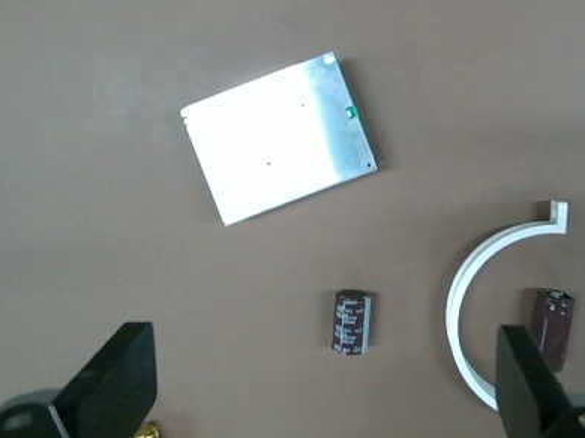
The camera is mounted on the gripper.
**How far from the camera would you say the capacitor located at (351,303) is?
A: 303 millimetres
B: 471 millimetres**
B

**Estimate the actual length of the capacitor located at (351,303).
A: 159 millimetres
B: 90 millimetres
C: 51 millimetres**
C

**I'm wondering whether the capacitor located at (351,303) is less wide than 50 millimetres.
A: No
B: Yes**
B

